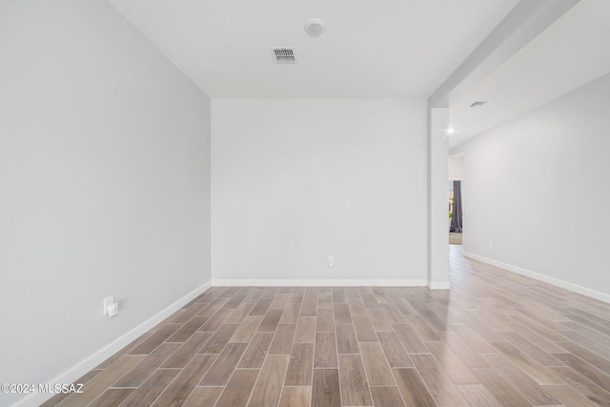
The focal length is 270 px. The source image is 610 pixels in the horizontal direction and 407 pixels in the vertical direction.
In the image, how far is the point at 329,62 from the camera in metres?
2.71

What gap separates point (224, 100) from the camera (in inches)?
145

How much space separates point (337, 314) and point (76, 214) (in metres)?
2.27

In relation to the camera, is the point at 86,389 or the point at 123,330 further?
the point at 123,330

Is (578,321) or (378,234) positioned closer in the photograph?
(578,321)

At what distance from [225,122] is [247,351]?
9.46 ft

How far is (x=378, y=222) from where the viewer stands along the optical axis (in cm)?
364

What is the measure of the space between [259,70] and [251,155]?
3.76ft

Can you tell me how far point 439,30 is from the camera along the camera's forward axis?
222 centimetres

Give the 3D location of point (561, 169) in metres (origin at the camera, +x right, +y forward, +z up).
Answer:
(3.51, 3.63, 0.47)

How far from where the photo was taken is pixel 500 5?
193cm

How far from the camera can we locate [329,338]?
2146 mm

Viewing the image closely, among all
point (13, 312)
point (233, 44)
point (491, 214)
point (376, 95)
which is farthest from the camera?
point (491, 214)

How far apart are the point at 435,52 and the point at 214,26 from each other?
2030 millimetres

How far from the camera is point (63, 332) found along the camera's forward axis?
5.10ft

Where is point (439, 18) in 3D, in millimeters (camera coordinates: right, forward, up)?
(1059, 2088, 1452)

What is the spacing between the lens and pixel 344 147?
3.65m

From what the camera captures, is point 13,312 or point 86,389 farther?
point 86,389

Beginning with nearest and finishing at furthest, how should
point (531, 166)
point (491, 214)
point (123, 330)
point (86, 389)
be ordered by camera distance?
1. point (86, 389)
2. point (123, 330)
3. point (531, 166)
4. point (491, 214)

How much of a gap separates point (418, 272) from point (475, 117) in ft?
9.32

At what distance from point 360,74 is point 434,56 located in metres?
0.74

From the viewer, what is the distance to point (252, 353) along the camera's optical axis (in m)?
1.94

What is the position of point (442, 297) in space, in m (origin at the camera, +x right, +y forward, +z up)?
(1.63, 3.14, -1.11)
